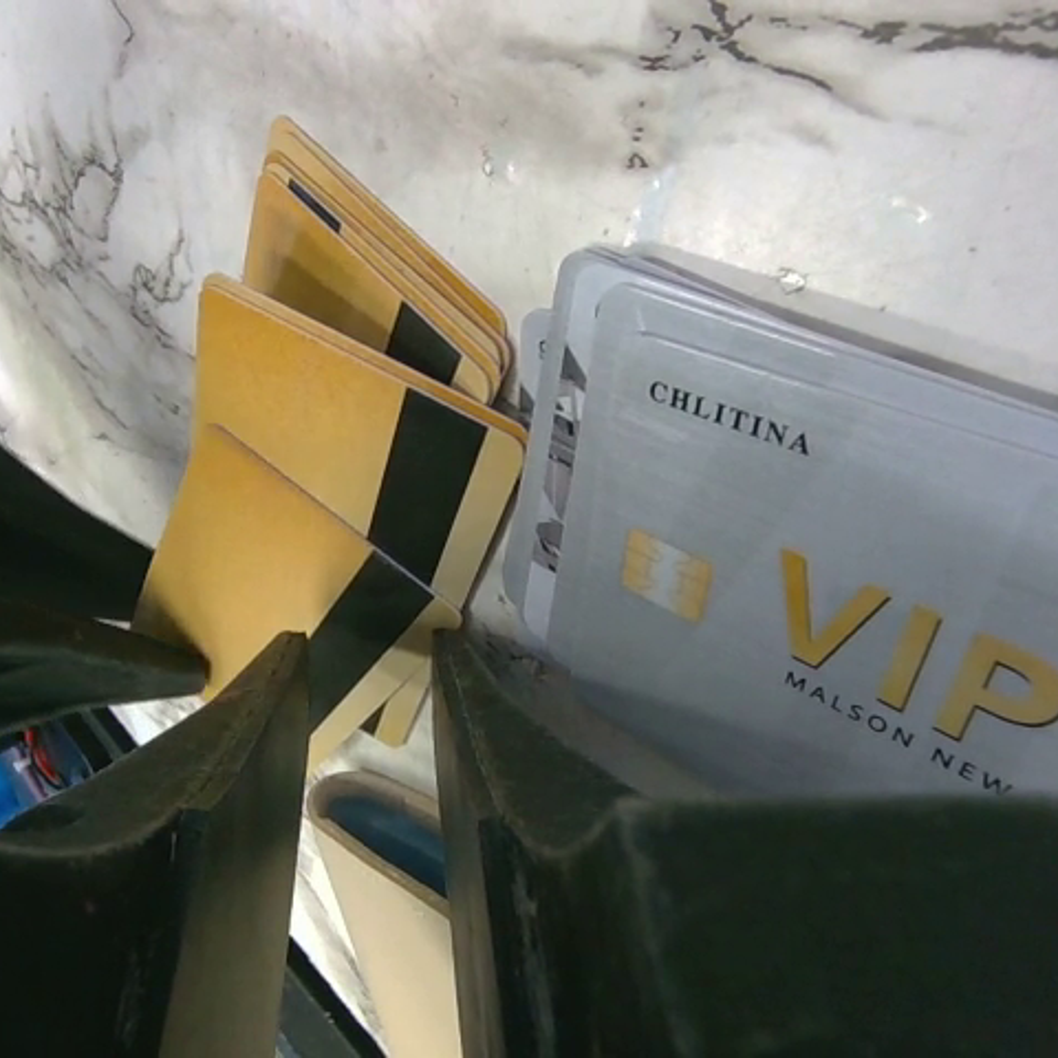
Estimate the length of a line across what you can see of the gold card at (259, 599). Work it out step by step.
Actual size ~ 5.3 cm
Edges: (166, 526), (385, 697)
Apparent size = sqrt((385 - 166)**2 + (697 - 526)**2) = 278 px
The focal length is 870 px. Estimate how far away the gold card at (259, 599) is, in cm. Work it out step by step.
Depth = focal length * actual size / apparent size = 870 * 5.3 / 278 = 16.6 cm
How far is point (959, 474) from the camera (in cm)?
7.4
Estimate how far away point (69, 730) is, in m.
0.396
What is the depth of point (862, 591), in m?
0.084
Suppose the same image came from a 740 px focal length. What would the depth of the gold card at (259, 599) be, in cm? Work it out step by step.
Depth = focal length * actual size / apparent size = 740 * 5.3 / 278 = 14.1 cm
